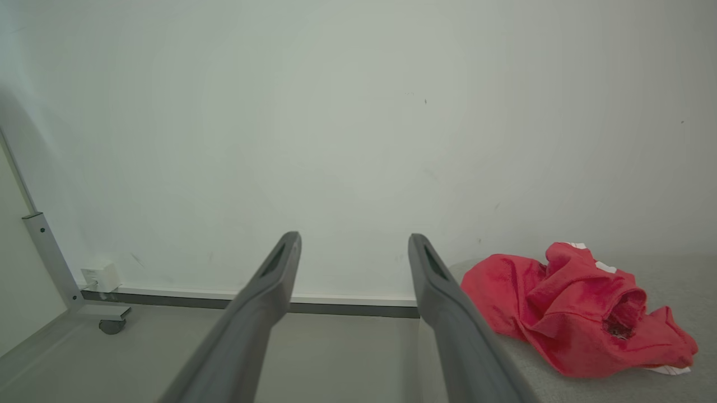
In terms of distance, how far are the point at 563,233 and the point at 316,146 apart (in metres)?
0.648

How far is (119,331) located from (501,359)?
3.603ft

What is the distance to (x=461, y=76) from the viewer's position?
0.563 m

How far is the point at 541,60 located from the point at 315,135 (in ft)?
1.637

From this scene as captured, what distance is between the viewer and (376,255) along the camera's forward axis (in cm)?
75.6

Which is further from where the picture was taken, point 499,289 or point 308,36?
point 308,36

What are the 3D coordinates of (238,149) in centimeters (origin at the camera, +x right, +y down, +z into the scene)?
(-29.5, -18.3, 68.3)

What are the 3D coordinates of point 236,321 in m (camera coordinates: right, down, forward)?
(-0.031, 0.025, 0.070)

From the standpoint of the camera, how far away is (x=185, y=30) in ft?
1.938

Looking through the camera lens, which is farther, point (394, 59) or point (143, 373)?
point (143, 373)

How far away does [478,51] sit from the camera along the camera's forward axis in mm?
543

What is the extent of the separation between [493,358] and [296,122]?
66.1 cm

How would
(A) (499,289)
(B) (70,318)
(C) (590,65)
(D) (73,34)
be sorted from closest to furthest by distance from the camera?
(A) (499,289) < (C) (590,65) < (D) (73,34) < (B) (70,318)

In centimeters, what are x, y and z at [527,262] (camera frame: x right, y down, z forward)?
(20.9, 4.9, 32.9)

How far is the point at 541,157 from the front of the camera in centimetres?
60.4

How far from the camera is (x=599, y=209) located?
631 millimetres

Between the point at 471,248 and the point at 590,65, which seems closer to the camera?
the point at 590,65

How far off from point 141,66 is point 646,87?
1.115 meters

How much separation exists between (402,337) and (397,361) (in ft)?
0.263

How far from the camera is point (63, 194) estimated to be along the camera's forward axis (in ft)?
2.625

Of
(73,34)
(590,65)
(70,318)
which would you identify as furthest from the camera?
(70,318)

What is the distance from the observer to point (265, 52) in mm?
592

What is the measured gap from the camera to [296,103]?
2.051 ft
